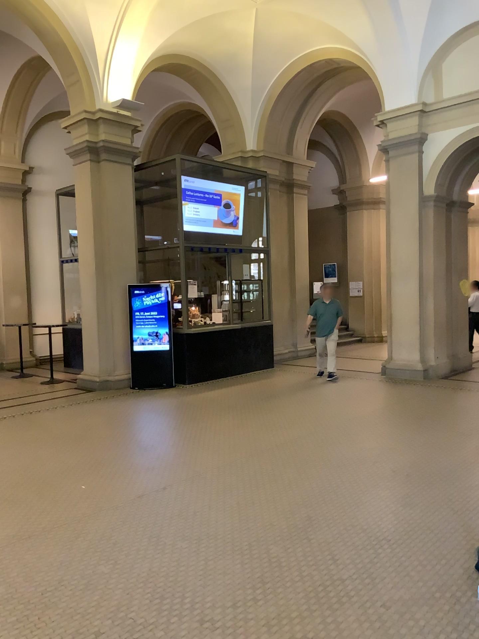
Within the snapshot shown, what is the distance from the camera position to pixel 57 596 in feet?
9.45

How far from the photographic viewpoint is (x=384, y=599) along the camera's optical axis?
2.77 metres

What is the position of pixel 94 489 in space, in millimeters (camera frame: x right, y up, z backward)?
(-1189, -1462, -4391)

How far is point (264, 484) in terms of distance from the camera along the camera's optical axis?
443 centimetres

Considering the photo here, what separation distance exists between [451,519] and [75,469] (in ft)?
10.5

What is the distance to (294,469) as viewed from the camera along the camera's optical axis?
4770 mm

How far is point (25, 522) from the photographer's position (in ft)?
12.5

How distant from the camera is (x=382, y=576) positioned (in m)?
2.98

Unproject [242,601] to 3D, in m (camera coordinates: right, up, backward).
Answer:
(0.02, -1.51, -2.78)

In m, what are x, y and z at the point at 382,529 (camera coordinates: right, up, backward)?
(0.96, -1.45, -3.55)

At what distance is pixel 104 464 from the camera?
4988 millimetres

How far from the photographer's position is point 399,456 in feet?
16.4

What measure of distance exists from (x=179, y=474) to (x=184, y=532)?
44.4 inches

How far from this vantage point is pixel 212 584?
2.95m
